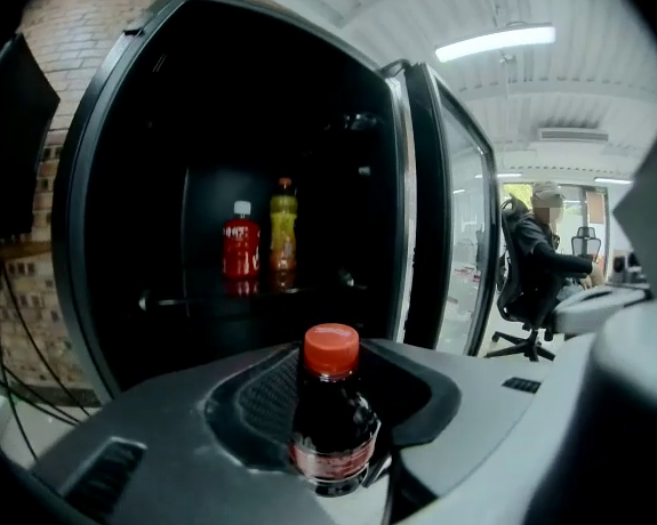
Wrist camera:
Q1. Which sits in front relative to the camera, the spot at pixel (401, 316) or the spot at pixel (344, 371)?
A1. The spot at pixel (344, 371) is closer.

Q2. What is the distance between the camera and the spot at pixel (451, 212)?
A2. About 18.9 cm.

Q3. Any idea how far the spot at pixel (325, 380) is from the spot at pixel (344, 371)?
A3. Around 1.2 cm.

Q4. Calculate the distance from the spot at pixel (451, 212) to the spot at pixel (362, 106).
A4. Straight line: 22.7 cm.

Q5. Depth to the spot at pixel (325, 380), please.
A5. I'd say 8.5 cm.

